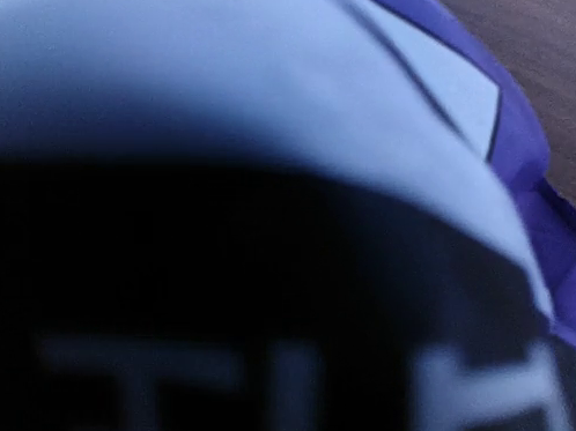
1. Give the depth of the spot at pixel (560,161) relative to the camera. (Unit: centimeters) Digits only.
19
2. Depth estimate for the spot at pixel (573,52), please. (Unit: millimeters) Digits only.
192
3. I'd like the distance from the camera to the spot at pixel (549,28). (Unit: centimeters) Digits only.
20
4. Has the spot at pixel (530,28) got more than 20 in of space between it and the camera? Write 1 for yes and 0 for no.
0
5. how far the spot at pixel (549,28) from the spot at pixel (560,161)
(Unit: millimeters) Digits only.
96
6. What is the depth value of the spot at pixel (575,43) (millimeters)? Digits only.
191
